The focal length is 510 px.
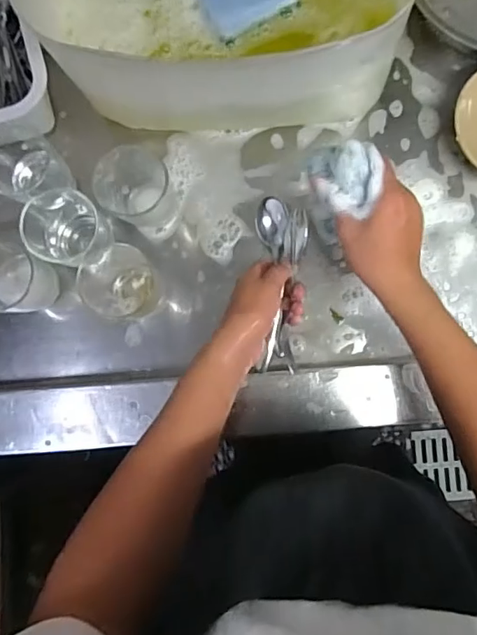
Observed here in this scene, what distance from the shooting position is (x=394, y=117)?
611 mm

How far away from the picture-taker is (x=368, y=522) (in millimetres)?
343

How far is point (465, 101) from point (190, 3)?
0.317 m

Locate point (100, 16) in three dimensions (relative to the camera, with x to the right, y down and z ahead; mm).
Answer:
(-140, -313, 548)

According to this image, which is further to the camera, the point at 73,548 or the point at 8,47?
the point at 8,47

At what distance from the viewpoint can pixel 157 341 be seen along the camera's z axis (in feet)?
2.187

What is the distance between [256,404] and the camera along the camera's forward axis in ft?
1.933

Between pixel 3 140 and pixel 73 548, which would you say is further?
pixel 3 140

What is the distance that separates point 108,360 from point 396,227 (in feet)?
1.260

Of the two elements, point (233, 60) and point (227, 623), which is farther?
point (233, 60)

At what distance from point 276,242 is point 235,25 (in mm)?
230

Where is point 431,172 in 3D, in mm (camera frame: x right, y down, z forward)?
(235, -177, 595)

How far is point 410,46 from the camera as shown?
2.023 ft

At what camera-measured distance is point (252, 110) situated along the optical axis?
59.7 cm

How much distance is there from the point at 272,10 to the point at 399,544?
0.520 m

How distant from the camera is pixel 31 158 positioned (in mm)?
619

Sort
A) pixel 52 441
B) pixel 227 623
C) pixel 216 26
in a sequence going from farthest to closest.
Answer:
1. pixel 52 441
2. pixel 216 26
3. pixel 227 623

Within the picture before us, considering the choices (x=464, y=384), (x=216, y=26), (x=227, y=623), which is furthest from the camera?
(x=216, y=26)

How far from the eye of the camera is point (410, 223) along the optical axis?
456mm

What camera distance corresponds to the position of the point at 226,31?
53.5cm

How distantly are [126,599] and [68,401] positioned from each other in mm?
287

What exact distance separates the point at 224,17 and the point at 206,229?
227 mm

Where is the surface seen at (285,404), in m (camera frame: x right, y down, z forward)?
(0.055, 0.099, 0.582)
